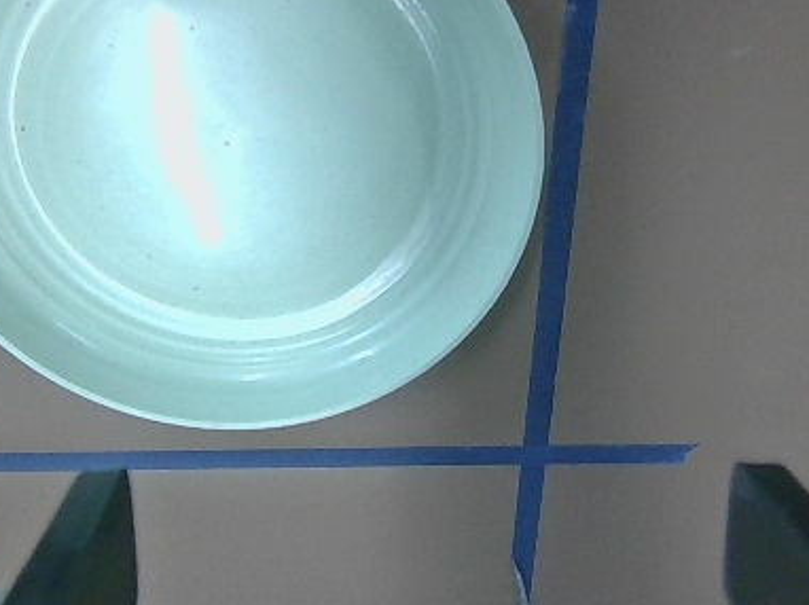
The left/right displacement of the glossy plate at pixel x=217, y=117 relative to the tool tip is 2.3 inches to the left.
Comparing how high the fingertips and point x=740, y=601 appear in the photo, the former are higher.
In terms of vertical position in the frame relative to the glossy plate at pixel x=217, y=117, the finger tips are further down.
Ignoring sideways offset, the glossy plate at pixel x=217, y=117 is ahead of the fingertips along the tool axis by 6.4 inches.
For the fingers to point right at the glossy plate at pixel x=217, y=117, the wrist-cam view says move up.
